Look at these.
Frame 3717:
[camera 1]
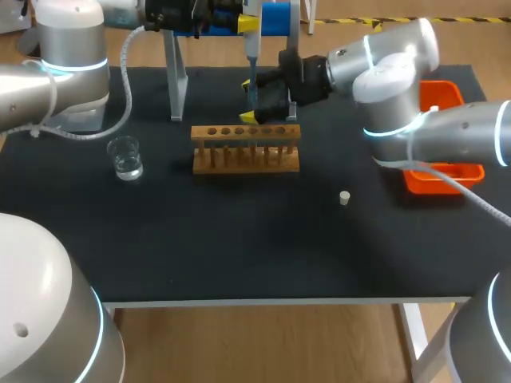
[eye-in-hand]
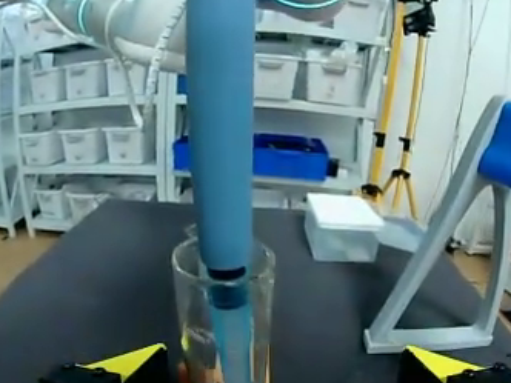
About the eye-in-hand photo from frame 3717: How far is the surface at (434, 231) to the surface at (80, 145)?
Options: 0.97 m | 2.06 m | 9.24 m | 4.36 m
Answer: 2.06 m
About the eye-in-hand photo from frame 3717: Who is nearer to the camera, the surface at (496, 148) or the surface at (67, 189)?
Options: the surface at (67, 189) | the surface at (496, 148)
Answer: the surface at (496, 148)
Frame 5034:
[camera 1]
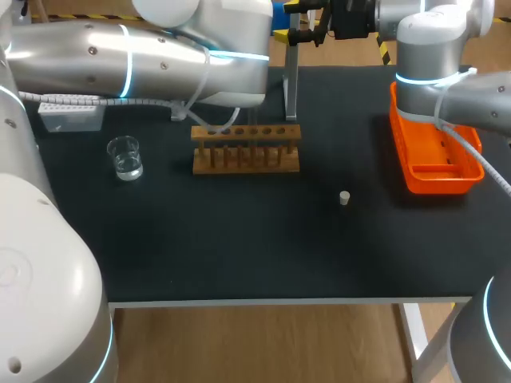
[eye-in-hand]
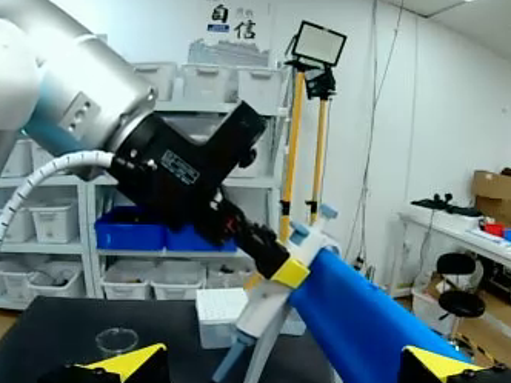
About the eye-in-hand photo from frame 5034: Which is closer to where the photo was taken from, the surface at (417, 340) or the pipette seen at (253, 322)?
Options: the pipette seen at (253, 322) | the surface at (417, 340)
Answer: the surface at (417, 340)
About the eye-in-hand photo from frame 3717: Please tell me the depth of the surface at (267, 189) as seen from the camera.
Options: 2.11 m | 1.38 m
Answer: 2.11 m
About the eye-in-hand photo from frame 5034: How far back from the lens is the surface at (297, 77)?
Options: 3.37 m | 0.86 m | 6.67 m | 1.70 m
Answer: 1.70 m
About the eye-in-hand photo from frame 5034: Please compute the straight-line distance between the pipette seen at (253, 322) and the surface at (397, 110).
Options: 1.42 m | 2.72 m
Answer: 2.72 m
